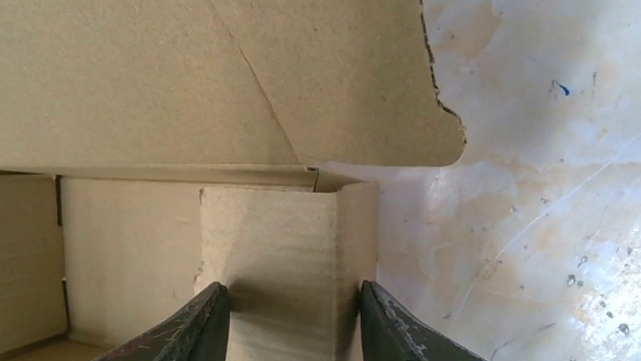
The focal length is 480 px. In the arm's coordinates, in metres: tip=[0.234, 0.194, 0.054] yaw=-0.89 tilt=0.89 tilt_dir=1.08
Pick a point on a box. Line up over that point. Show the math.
Box: at (159, 79)
Where the gripper would land: (294, 291)
Error right in the image ≈ -0.017 m
Error up in the image ≈ 0.057 m
Image right, in the arm's axes = (cos(yaw), sin(yaw)) = (cos(-0.89), sin(-0.89)) = (0.629, -0.777)
Image up, in the arm's axes = (-sin(yaw), cos(yaw)) = (0.777, 0.629)
Move = error right × image right + error up × image up = -0.017 × (0.629, -0.777) + 0.057 × (0.777, 0.629) = (0.034, 0.049) m
Target = tip + move = (0.234, 0.194) + (0.034, 0.049) = (0.268, 0.243) m
Distance to move = √(0.034² + 0.049²) = 0.060 m
Lined up before the move (within 0.02 m)? 0.060 ≥ 0.02, so no
